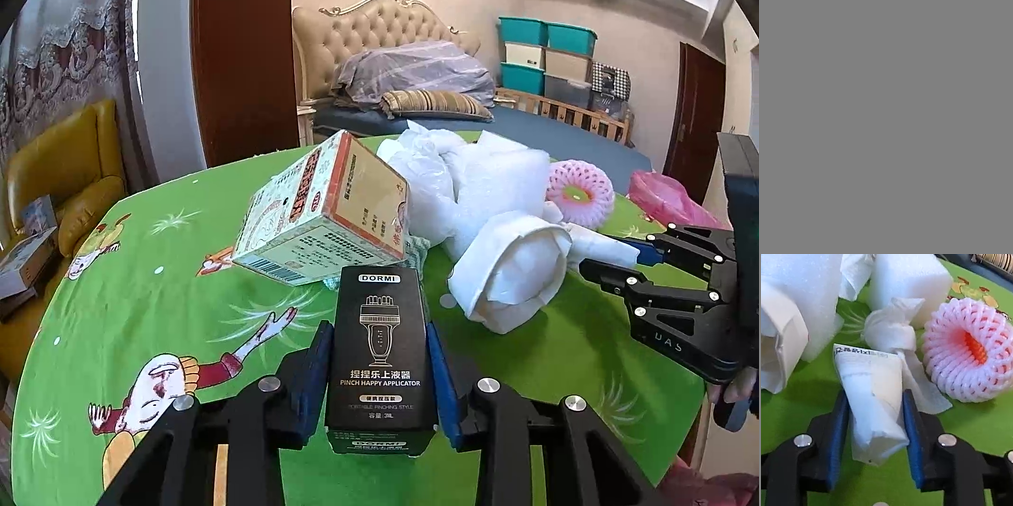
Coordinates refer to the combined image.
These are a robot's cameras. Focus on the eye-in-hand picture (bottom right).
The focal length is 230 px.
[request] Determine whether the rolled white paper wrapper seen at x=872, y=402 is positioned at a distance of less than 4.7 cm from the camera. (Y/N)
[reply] N
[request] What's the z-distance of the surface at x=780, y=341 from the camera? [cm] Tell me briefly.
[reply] The surface at x=780, y=341 is at a depth of 10.7 cm.
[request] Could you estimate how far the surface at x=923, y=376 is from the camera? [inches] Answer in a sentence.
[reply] Along the camera's viewing axis, the surface at x=923, y=376 is 6.9 in out.
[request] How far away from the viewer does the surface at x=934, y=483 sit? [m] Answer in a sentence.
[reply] The z-distance from the camera to the surface at x=934, y=483 is 0.071 m.
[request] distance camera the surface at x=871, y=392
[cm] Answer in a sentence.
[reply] In this image, the depth of the surface at x=871, y=392 is roughly 10.9 cm.
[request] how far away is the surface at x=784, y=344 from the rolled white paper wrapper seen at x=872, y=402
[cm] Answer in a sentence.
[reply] The real-world distance between the rolled white paper wrapper seen at x=872, y=402 and the surface at x=784, y=344 is approximately 5.4 cm.
